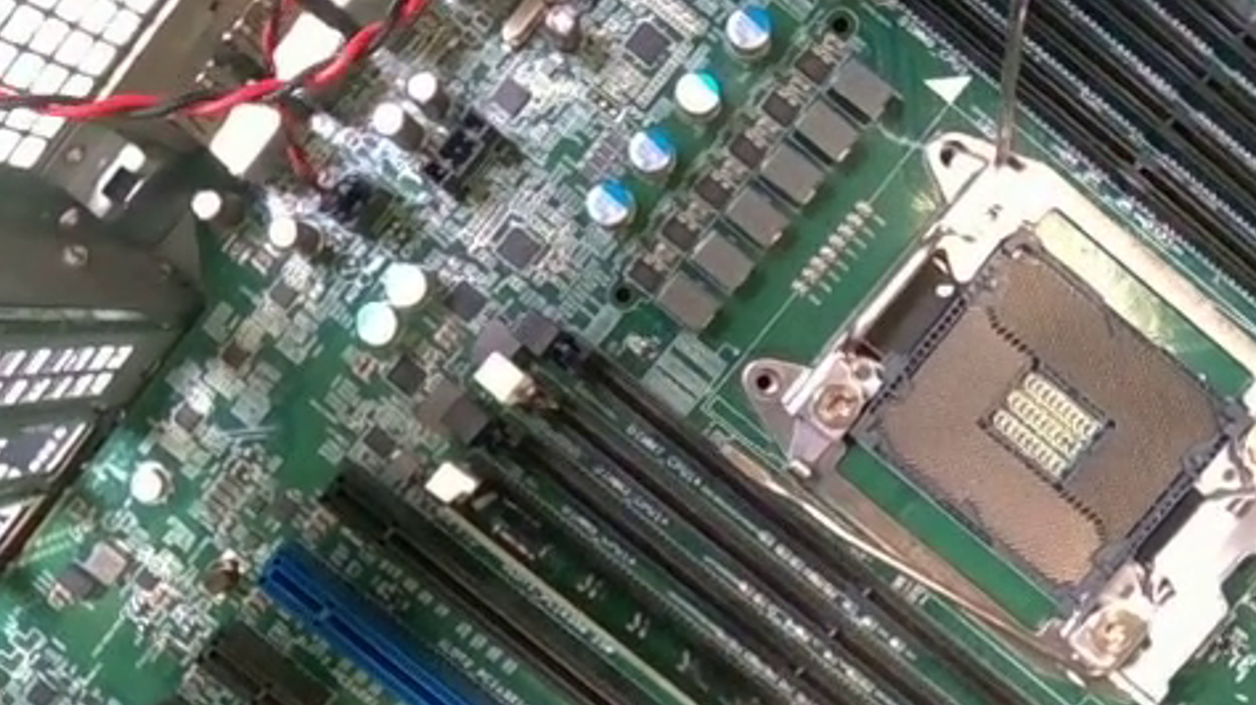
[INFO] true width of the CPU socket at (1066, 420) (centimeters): 5.9
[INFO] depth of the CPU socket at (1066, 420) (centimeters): 20.5
